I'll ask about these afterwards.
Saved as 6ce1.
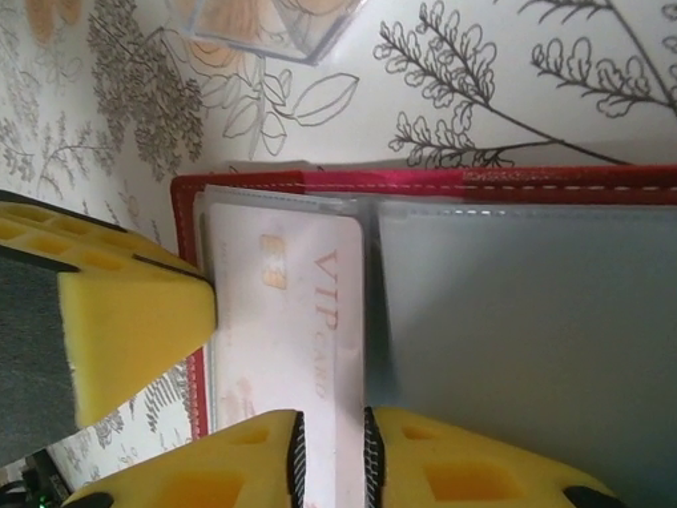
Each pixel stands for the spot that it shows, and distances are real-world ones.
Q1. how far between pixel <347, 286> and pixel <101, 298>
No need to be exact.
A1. ~5 cm

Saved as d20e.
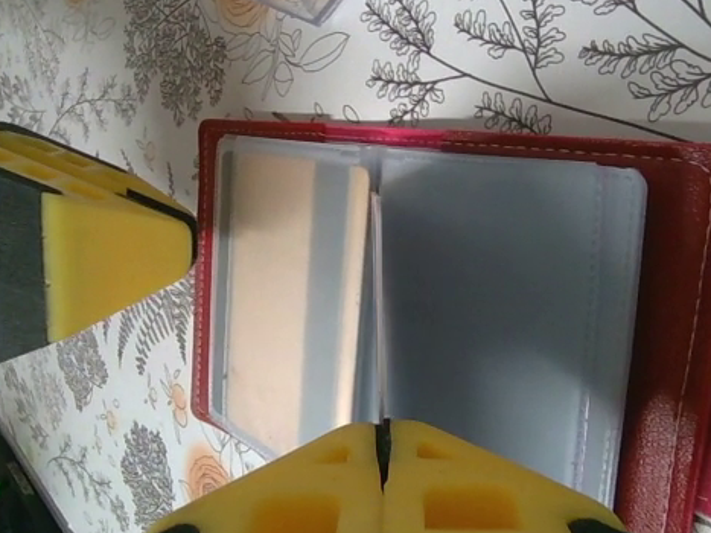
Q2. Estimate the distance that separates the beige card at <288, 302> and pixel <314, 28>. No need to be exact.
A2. ~8 cm

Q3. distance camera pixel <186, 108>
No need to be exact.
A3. ~22 cm

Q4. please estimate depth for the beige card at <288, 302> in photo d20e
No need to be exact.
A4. ~17 cm

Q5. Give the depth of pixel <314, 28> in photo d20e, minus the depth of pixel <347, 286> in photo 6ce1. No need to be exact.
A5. 7 cm

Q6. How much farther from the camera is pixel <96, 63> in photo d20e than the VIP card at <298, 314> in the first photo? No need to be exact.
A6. 16 cm

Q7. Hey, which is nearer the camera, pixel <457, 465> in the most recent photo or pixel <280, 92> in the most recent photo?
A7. pixel <457, 465> in the most recent photo

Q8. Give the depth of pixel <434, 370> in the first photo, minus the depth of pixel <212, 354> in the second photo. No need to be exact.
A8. -12 cm

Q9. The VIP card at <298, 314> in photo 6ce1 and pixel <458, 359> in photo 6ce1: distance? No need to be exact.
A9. ~4 cm

